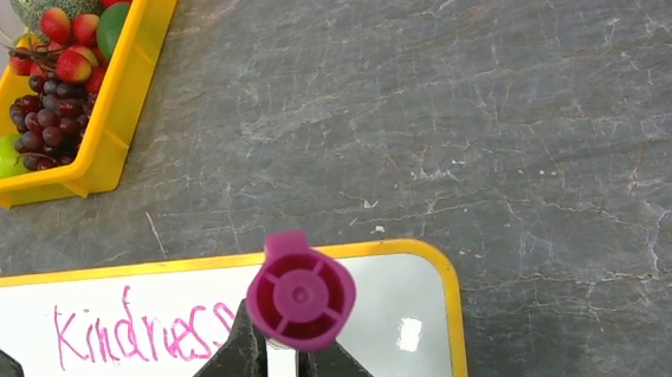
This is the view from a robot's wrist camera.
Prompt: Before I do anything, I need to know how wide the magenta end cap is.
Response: 1.7cm

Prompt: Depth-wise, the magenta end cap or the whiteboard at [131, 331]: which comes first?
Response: the magenta end cap

